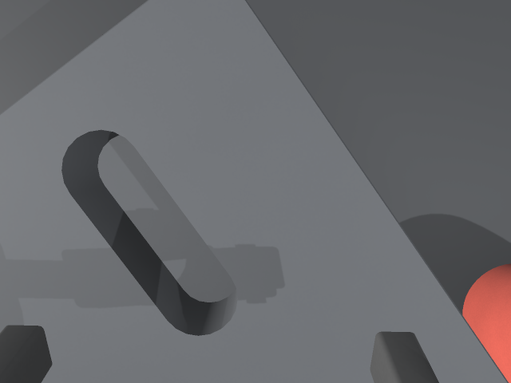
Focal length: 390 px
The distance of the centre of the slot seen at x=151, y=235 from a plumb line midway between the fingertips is 2.9 cm.
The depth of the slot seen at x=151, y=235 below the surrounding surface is 2.8 cm.
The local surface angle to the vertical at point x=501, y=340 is 6°.
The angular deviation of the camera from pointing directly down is 6°.
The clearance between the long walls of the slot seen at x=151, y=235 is 2.5 cm.
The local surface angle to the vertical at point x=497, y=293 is 8°.
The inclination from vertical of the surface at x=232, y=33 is 90°.
